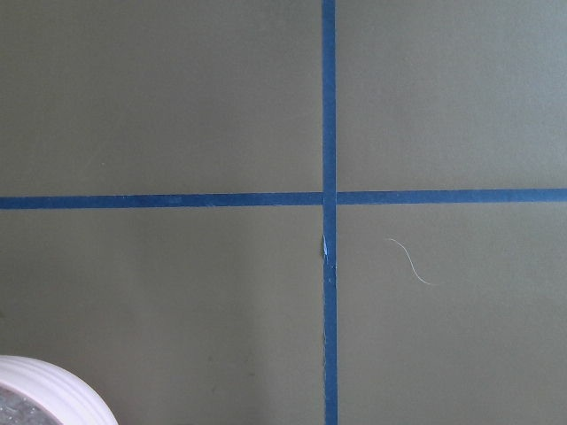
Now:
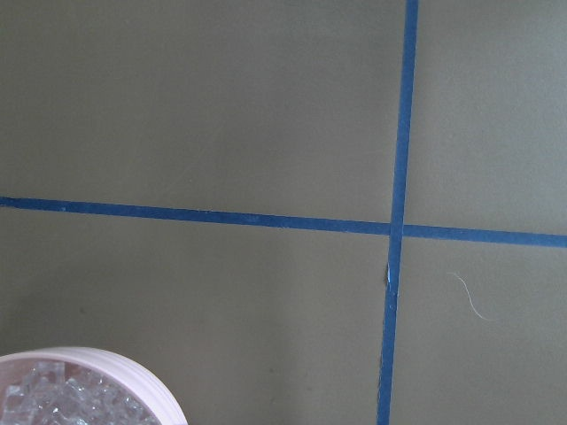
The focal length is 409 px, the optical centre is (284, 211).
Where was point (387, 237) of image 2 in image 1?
[320, 207]
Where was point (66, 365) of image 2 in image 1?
out of view
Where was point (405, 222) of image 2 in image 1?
[338, 189]
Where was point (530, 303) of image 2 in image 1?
[474, 263]
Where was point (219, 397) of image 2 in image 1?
[157, 392]
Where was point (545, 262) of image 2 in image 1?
[487, 219]
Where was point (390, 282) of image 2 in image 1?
[327, 254]
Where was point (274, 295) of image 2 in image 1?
[205, 279]
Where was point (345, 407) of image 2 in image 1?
[290, 390]
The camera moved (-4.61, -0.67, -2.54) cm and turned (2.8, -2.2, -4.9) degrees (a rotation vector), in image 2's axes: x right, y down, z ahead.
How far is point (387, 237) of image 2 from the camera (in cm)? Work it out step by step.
In image 1: (320, 207)
Lens distortion: small
Corrected for the turn = (320, 207) rotated by (-2.8, 2.2, 4.9) degrees = (335, 231)
Parallax in x = 335 - 387 = -52 px
Pixels from centre = 335 - 284 = 51 px
Depth = (focal length × move right - pixels from centre × move ahead) / parallax = (409 × (-4.61) - 51 × (-2.54)) / (-52) = (-1885.49 - (-129.54)) / (-52) = -1755.95 / (-52) = 33.8 cm
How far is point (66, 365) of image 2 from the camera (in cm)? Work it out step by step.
In image 1: out of view, so can't triangulate
Estimated depth ≈ 32.8 cm
